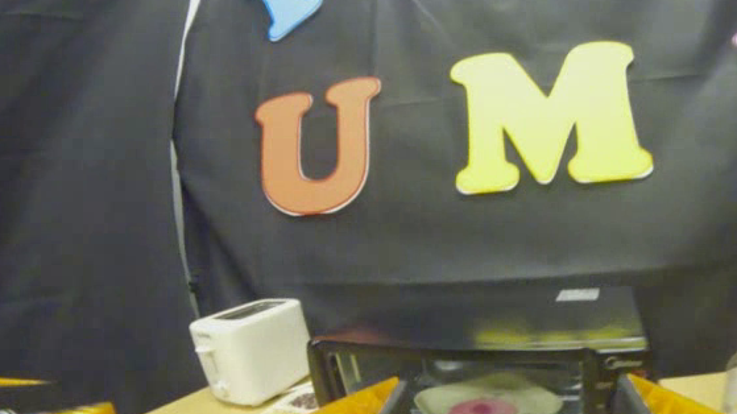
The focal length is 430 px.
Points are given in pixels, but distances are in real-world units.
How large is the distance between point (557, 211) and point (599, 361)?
1.573 ft

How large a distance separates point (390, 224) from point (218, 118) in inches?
23.30

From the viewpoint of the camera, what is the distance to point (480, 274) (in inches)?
30.45

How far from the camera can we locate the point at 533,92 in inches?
29.45

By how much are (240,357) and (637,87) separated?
901 mm

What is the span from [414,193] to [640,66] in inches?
21.14

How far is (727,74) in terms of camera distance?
0.562 metres

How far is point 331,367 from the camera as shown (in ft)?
1.405

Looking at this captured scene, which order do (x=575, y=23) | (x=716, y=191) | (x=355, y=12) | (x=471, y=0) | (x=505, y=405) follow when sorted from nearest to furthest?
(x=505, y=405) < (x=716, y=191) < (x=575, y=23) < (x=471, y=0) < (x=355, y=12)

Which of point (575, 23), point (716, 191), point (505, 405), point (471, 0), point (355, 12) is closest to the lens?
point (505, 405)

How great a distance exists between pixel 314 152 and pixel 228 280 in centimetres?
44.0

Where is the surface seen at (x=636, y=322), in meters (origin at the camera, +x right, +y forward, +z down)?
(0.249, 0.333, 0.128)

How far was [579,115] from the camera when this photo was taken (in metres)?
0.708

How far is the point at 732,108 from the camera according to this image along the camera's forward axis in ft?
1.831

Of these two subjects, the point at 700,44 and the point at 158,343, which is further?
the point at 158,343

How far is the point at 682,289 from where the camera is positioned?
1.963 ft

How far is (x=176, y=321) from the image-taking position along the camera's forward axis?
1001mm

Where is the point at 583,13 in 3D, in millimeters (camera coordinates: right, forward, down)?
(404, 706, -463)

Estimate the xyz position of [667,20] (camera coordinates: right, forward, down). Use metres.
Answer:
(0.568, 0.627, -0.455)

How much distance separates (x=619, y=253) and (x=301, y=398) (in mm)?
636

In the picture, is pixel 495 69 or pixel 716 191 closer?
pixel 716 191

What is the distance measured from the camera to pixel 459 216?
79.9cm

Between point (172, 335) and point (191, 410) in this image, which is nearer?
point (191, 410)
